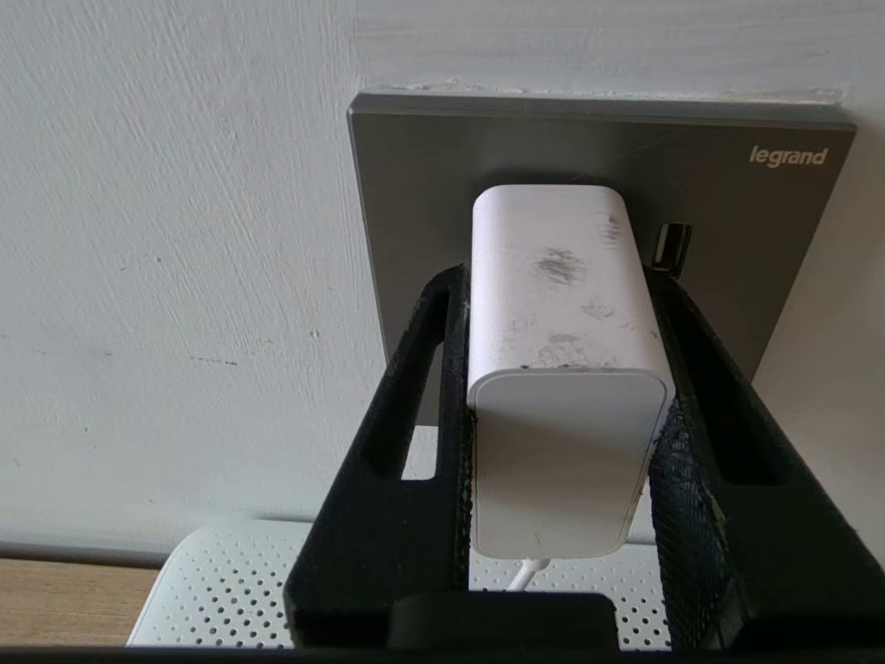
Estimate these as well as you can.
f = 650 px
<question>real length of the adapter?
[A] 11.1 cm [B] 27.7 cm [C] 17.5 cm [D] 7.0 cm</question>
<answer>D</answer>
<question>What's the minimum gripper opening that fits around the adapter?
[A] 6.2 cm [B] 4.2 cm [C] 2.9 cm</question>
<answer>C</answer>
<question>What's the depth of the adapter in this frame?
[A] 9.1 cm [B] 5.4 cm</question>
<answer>A</answer>
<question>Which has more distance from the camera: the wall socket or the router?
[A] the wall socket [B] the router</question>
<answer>B</answer>
